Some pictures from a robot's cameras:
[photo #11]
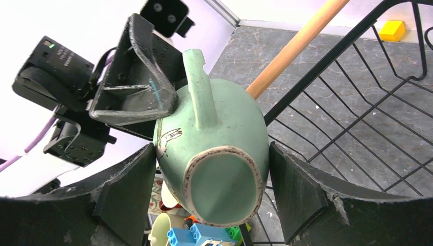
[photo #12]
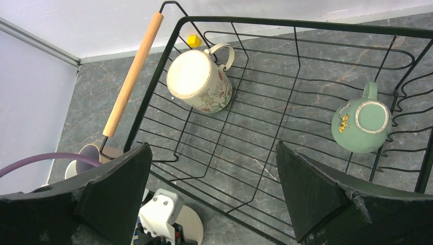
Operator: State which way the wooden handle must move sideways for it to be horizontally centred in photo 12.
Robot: right
